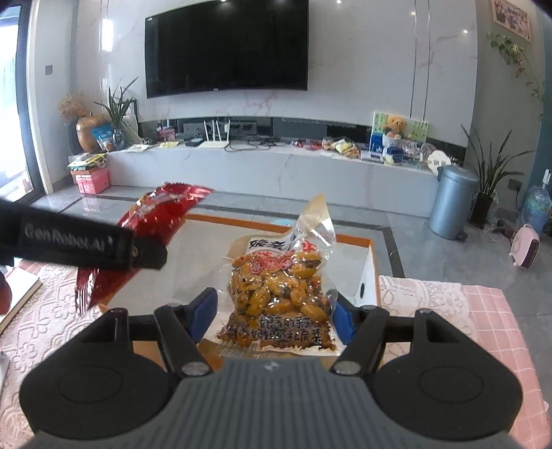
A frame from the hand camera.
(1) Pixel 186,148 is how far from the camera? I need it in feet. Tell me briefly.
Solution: The estimated depth of pixel 186,148 from the camera is 5.3 ft.
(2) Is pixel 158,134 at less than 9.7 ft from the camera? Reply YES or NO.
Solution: YES.
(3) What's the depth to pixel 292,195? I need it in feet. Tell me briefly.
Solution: Pixel 292,195 appears at a camera distance of 5.4 ft.
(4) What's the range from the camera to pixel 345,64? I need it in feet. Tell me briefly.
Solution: Seen from the camera, pixel 345,64 lies at a depth of 4.4 ft.
